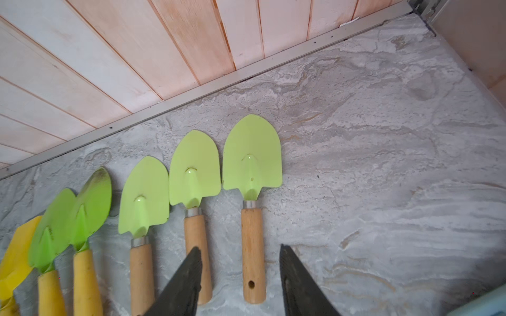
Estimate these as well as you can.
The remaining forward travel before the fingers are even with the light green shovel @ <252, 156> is 12.4 cm.
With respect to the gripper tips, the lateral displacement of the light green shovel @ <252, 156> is 0.9 cm to the right.
